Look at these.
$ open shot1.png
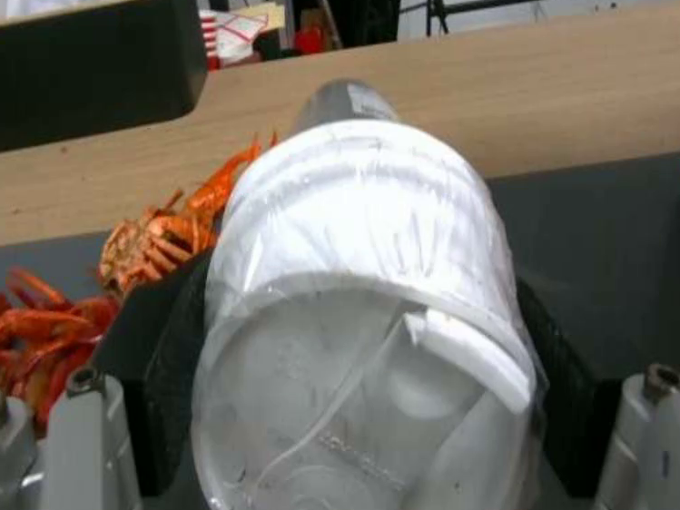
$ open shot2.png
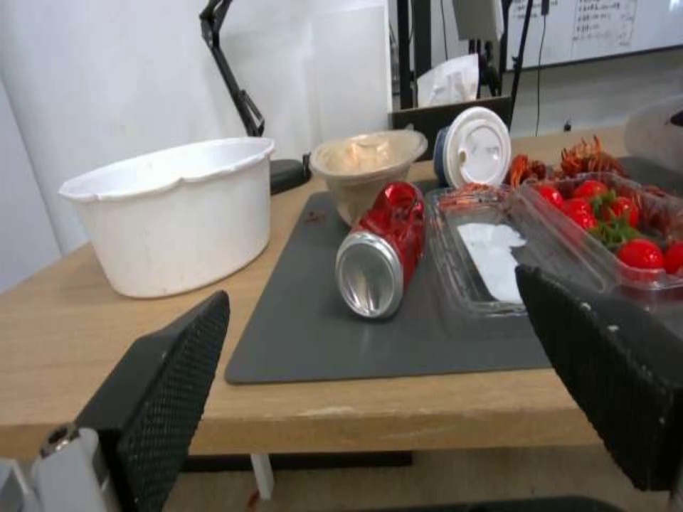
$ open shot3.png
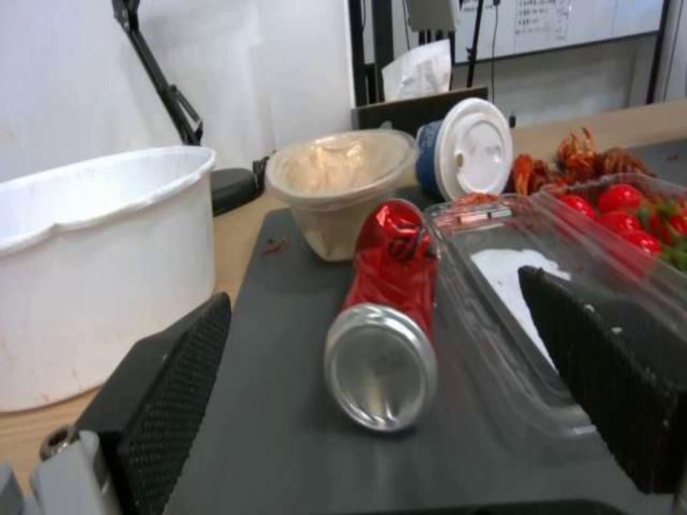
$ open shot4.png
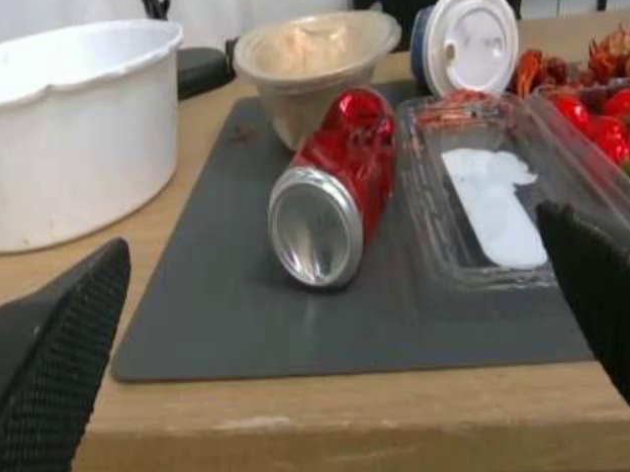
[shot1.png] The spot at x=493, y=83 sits 14.1 inches from the camera.
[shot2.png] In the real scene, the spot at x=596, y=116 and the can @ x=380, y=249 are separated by 121.3 inches, point to point.
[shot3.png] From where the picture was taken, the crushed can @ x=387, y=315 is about 6.1 inches away.
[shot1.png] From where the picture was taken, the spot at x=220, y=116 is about 14.7 inches away.
